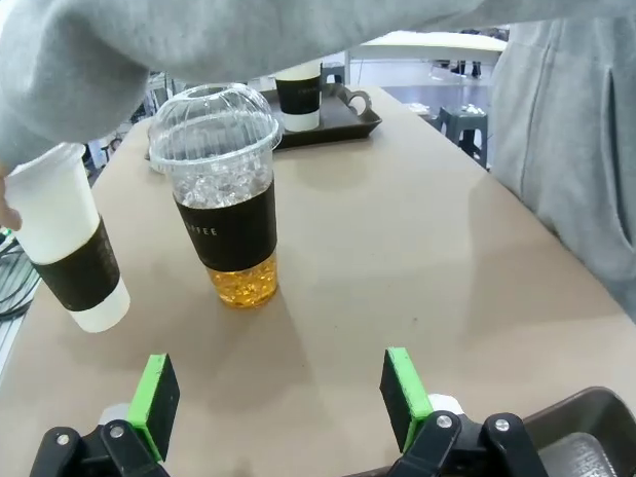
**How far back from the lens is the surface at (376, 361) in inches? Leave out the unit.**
10

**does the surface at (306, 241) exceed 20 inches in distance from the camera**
No.

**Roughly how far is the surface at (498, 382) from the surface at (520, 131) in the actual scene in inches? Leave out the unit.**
12

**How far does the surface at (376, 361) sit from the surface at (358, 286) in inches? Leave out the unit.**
3

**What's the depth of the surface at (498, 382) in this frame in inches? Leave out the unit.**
9

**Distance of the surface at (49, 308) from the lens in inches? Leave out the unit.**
13

